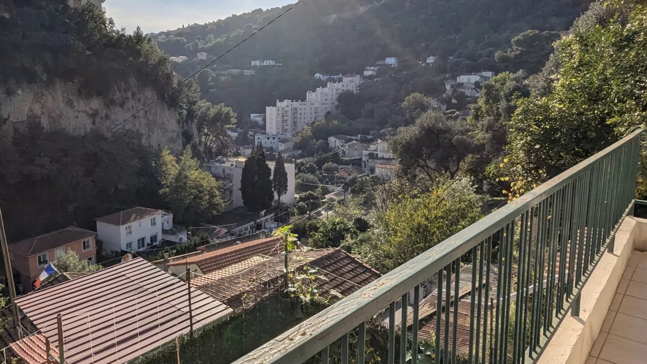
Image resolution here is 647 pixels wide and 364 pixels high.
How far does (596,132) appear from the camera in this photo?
194 inches

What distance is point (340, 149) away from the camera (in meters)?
47.6

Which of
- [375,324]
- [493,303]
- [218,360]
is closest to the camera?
[493,303]

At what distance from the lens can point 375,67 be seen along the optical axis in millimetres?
63660

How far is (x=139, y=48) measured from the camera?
27.7 m

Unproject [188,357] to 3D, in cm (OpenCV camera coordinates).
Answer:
(-189, 242, 588)

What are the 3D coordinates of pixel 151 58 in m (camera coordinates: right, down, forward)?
(-12.32, -8.82, 28.63)

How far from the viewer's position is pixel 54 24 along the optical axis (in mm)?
23211

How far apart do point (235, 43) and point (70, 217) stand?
168 feet

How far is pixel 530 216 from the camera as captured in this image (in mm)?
1326

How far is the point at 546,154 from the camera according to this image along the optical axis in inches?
205

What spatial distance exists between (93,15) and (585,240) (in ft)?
100

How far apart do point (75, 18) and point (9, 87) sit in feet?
22.1

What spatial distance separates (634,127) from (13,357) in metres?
10.2

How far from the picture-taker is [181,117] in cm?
3243

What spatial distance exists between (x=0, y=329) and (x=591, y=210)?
11.9m

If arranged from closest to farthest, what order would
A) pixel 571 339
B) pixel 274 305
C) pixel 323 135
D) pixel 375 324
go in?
pixel 571 339 < pixel 375 324 < pixel 274 305 < pixel 323 135

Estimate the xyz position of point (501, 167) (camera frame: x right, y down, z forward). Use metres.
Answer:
(2.29, -0.21, 5.97)

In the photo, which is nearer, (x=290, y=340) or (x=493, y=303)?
(x=290, y=340)

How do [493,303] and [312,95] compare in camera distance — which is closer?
[493,303]

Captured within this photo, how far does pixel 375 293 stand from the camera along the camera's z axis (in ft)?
2.25

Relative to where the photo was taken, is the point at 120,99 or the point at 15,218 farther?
the point at 120,99

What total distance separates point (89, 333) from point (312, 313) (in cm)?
394
